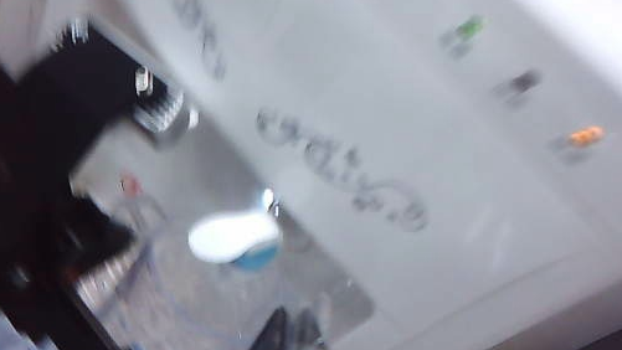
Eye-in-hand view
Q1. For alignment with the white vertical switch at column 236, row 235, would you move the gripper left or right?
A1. left

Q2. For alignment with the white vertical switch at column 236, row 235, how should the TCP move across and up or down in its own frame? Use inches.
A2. 1.6 inches left, 4.0 inches down

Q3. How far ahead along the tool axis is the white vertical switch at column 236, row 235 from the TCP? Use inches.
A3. approximately 4.7 inches

